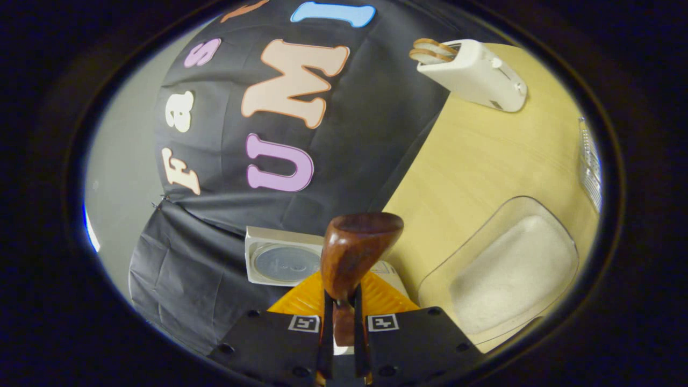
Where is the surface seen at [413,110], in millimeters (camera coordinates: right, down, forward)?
(250, -353, 509)

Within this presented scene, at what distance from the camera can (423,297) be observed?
0.312 metres

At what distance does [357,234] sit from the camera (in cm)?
7.1

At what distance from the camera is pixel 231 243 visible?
2.835 feet

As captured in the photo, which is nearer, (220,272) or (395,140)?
(395,140)

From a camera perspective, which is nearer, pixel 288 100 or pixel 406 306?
pixel 406 306

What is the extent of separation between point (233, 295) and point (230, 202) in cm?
63.2

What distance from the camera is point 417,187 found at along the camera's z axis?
19.15 inches

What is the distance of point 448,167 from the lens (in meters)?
0.377

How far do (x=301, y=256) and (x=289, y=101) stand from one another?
542 mm

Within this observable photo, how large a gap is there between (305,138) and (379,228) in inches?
23.06

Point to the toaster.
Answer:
(479, 72)

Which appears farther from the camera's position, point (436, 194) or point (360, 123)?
point (360, 123)

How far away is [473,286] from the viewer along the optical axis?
20.7 centimetres

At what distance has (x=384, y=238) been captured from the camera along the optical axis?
71mm

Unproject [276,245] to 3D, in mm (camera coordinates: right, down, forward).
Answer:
(-147, 117, 341)

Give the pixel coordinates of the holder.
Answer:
(589, 164)

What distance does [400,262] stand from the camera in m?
0.446

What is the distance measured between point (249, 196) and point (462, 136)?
83.8 cm
